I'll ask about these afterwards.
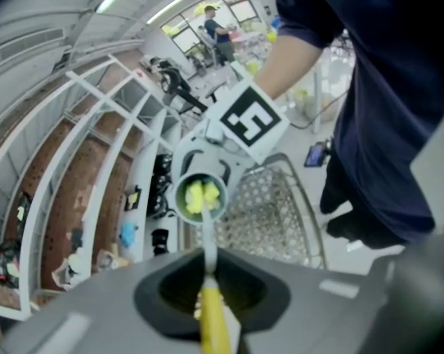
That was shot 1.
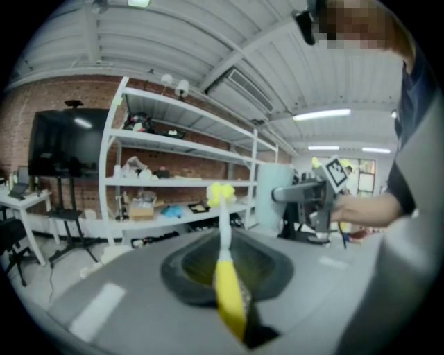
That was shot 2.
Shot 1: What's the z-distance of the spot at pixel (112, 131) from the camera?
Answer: 1.43 m
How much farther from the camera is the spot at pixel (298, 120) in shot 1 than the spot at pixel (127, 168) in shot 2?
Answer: 0.65 m
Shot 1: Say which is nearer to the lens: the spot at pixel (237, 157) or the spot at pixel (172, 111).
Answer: The spot at pixel (237, 157)
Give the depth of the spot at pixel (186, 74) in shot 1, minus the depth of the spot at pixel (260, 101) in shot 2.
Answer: 2.35 m
